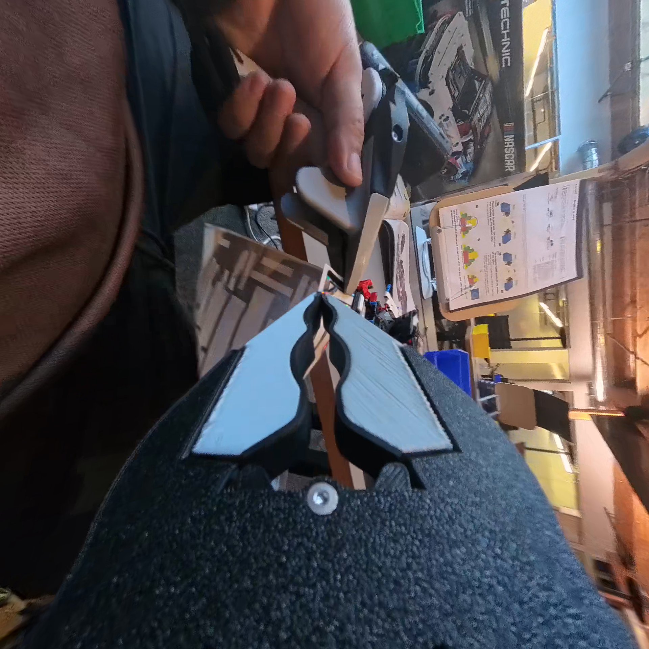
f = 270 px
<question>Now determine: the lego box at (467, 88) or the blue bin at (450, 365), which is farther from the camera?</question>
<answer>blue bin</answer>
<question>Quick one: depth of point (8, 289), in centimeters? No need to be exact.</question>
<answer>10</answer>
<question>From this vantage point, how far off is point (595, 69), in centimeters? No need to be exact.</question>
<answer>488</answer>
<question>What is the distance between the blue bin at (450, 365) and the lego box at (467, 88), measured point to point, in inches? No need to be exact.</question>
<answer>29</answer>
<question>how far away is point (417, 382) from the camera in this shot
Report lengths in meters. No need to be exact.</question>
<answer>0.08</answer>
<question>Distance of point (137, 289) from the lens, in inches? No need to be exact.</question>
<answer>9</answer>
